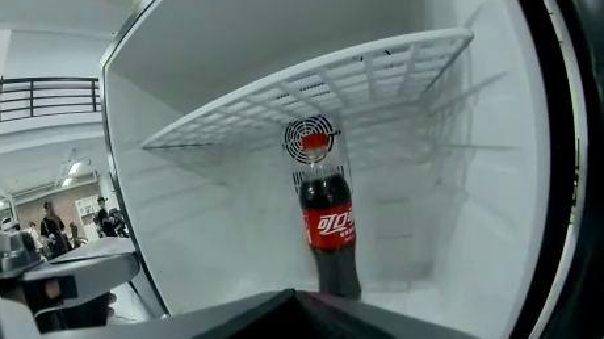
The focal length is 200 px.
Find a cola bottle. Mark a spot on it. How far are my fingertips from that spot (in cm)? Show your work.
Where the fingertips would meet: pixel (286, 290), depth ~ 10.7 cm
Cola bottle: pixel (323, 193), depth ~ 21.8 cm
Ahead = object depth - fingertip depth = 21.8 - 10.7 = 11.1 cm
Right of the fingertips ~ 3.4 cm
Down from the fingertips ~ -5.7 cm
Distance = sqrt(ahead**2 + right**2 + down**2) = sqrt(11.1**2 + 3.4**2 + (-5.7)**2) = 12.9 cm
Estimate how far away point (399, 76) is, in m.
0.160
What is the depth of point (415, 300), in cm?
26.7
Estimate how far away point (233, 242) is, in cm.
37.1
